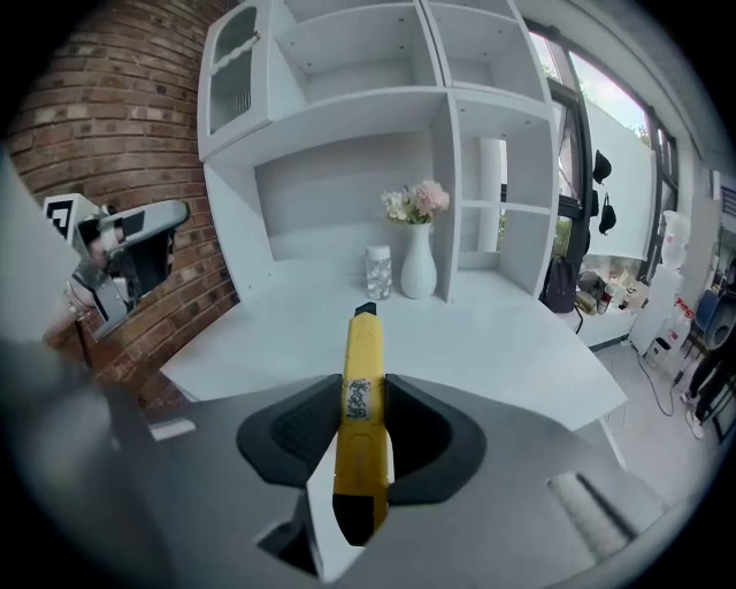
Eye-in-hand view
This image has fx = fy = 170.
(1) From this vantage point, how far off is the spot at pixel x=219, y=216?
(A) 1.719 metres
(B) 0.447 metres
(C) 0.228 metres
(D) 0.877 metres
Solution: B
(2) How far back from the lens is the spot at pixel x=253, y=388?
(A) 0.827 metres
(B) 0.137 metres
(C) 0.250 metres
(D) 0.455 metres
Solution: C
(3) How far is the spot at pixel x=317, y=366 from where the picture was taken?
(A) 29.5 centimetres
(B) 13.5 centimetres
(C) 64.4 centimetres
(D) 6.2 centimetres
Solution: A
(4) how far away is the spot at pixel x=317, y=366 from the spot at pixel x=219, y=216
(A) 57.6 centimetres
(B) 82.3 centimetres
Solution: A
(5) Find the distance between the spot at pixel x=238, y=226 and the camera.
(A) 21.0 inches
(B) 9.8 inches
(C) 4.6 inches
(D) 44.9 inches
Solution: A
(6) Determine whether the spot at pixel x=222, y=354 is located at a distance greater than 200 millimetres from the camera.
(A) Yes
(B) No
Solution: A
